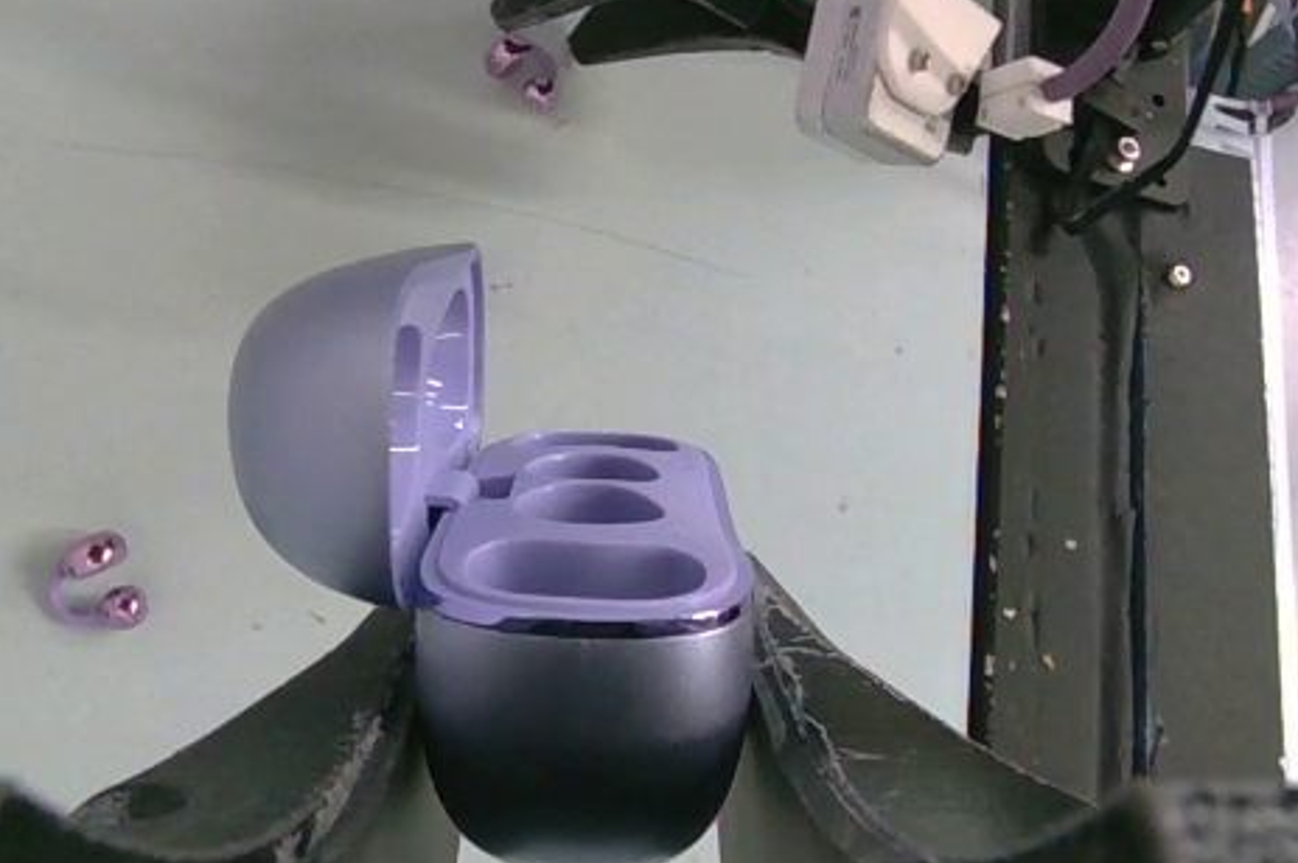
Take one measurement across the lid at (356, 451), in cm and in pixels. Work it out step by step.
Actual size ≈ 2.6 cm
Endpoints: (356, 261), (356, 595)
Size in the image = 595 − 261 = 334 px
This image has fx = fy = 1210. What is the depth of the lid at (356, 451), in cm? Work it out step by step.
Depth = focal length × actual size ÷ size in the image = 1210 × 2.6 ÷ 334 = 9.4 cm
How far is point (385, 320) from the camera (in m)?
0.09
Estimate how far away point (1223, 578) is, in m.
0.45
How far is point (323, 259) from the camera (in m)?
0.40
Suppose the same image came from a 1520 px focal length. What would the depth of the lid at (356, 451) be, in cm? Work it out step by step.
Depth = focal length × actual size ÷ size in the image = 1520 × 2.6 ÷ 334 = 11.8 cm
